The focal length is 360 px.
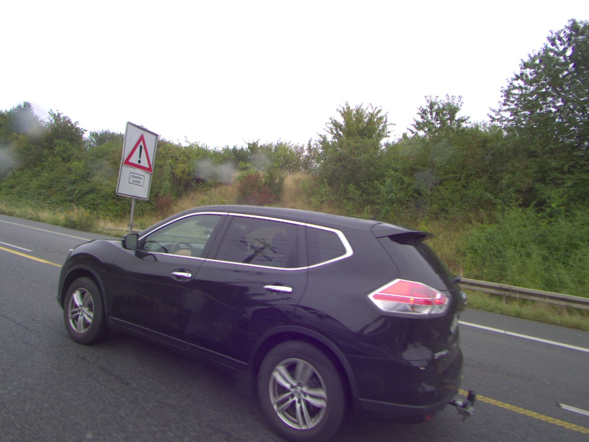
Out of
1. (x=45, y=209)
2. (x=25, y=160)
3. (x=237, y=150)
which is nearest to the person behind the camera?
(x=45, y=209)

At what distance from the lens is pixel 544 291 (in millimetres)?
11969

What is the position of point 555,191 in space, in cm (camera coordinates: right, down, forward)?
(1087, -117, 1543)

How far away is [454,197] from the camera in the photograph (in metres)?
18.6

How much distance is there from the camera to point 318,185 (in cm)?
2450

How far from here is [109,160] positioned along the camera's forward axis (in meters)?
31.7

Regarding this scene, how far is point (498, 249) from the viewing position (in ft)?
47.3

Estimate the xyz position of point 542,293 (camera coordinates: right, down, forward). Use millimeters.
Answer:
(6901, 1950, 10213)

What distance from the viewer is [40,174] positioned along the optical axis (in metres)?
35.5

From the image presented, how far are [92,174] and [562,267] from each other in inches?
1231

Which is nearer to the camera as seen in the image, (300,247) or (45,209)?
(300,247)

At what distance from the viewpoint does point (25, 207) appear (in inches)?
1035

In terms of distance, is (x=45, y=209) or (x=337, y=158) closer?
(x=337, y=158)

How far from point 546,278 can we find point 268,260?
12.5 m

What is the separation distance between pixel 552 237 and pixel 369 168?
450 inches

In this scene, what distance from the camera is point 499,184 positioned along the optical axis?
752 inches

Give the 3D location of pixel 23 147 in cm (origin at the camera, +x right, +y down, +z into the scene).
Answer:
(-2945, -764, 3905)

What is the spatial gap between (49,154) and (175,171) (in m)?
18.0

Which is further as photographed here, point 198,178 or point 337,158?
point 198,178

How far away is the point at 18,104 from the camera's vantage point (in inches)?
1728

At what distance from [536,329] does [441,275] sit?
26.1 feet

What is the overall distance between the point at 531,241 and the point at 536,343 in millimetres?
8024

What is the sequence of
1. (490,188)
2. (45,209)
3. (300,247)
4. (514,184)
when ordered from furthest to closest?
(45,209), (490,188), (514,184), (300,247)
